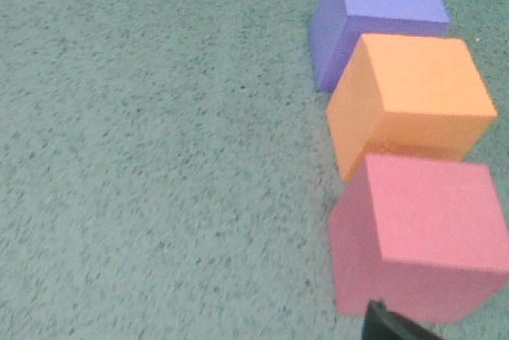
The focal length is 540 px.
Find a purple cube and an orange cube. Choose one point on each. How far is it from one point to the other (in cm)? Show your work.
Purple cube: pixel (354, 7), depth: about 32.1 cm
Orange cube: pixel (411, 96), depth: about 27.9 cm
Gap in the image plane: about 6.3 cm
Depth gap = 32.1 - 27.9 = 4.2 cm
Distance = sqrt(gap in the image plane^2 + depth gap^2) = sqrt(6.3^2 + 4.2^2) = 7.6 cm
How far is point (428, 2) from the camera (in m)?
0.33
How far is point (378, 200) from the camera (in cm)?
24.7
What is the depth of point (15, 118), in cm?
33.3
